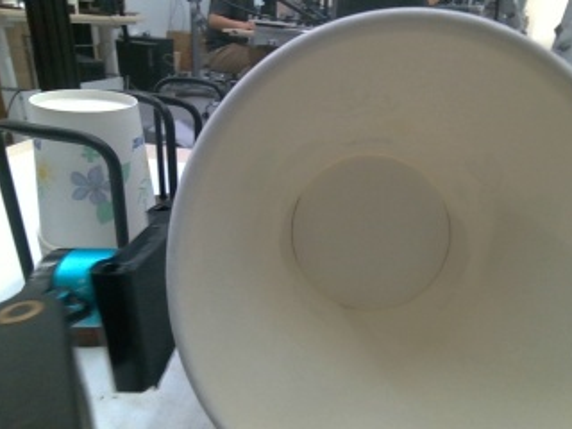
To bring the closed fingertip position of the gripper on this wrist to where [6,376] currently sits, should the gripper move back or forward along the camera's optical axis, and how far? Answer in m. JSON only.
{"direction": "back", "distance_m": 0.059}

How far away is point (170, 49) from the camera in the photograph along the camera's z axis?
3.069 meters

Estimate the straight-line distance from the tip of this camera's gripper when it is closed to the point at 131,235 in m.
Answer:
0.164

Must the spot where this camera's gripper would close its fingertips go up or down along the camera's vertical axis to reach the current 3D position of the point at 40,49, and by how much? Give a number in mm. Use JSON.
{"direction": "up", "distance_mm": 494}

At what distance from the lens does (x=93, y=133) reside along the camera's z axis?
0.686 feet

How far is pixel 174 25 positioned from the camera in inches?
119.97

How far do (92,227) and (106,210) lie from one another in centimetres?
1.3

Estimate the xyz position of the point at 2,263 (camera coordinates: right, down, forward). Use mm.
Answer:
(-214, 37, 309)

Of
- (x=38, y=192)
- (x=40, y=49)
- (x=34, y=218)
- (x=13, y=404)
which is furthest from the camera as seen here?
(x=40, y=49)

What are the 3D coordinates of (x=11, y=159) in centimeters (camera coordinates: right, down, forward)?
(-33.5, -6.7, 49.9)

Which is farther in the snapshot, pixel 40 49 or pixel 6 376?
pixel 40 49

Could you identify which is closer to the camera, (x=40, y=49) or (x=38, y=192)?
(x=38, y=192)

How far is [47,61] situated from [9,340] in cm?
141.1

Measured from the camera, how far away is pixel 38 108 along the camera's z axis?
20.8 cm

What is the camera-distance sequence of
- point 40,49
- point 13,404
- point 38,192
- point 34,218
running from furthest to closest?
point 40,49 > point 34,218 > point 38,192 > point 13,404

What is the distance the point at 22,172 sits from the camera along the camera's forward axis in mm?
465

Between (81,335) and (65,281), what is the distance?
0.600ft

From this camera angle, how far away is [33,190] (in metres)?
0.427

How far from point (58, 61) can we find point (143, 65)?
6.150 feet

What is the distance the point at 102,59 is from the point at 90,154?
2.871 meters

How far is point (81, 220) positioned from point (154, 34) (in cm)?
323.4

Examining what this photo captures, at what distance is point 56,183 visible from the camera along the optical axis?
0.724 feet

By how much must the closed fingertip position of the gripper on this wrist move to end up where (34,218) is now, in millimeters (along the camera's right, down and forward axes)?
(-248, -3, 260)

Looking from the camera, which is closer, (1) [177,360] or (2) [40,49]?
(1) [177,360]

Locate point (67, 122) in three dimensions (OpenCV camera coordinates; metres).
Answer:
(-0.111, -0.047, 0.205)

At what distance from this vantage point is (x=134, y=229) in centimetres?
23.8

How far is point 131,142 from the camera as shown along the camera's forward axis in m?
0.227
